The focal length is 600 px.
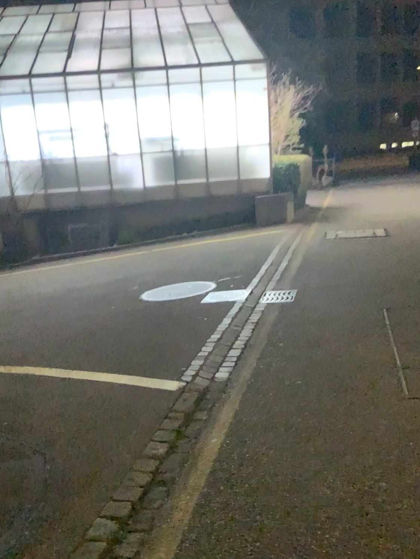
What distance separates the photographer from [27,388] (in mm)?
4334

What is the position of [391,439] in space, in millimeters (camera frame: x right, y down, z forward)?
(960, 851, 3168)

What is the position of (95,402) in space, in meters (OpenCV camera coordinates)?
(-0.77, 0.83, 4.01)

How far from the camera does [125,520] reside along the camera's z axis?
8.69ft

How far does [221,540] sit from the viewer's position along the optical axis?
8.03 feet

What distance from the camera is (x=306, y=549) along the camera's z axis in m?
2.34

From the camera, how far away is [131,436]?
137 inches

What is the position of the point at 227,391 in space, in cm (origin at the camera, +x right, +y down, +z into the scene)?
(12, 77, 408)

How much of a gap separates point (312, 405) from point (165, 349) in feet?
5.22

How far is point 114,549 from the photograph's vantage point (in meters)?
2.45

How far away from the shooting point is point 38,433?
3.56 metres

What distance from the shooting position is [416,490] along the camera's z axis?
8.78 feet

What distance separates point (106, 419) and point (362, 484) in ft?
5.48

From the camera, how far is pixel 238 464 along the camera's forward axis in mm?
3072
